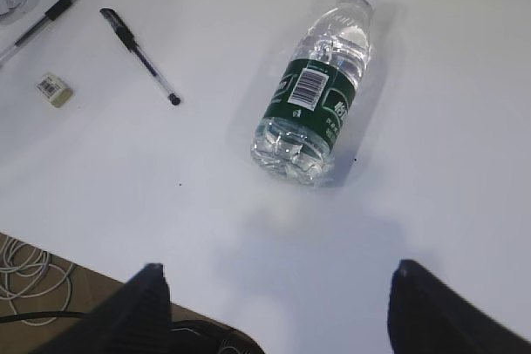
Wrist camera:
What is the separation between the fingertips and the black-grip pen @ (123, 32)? Close to 40.1 cm.
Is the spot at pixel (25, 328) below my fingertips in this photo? Yes.
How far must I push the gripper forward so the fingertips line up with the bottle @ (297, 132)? About 19.9 cm, forward only.
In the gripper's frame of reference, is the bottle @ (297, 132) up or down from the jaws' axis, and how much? Move 2.2 cm down.
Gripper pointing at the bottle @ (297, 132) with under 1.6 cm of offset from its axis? No.
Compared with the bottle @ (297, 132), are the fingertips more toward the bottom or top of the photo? The fingertips are closer to the bottom edge than the bottle @ (297, 132).
